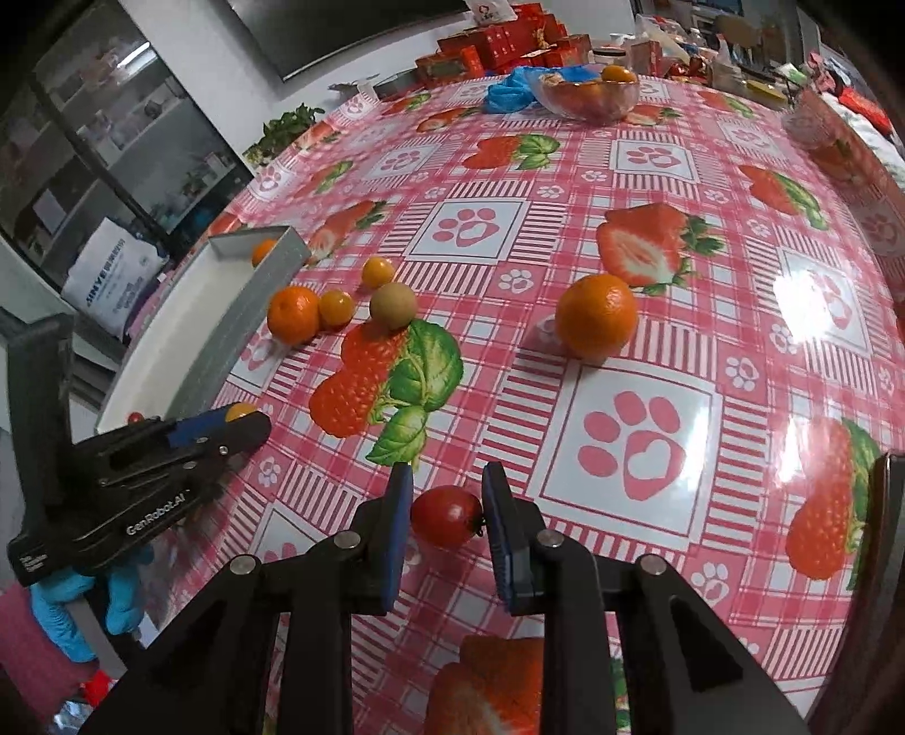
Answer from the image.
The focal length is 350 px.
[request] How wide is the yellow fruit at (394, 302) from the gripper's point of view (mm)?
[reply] 26
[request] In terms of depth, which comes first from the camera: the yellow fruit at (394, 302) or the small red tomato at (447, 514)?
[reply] small red tomato
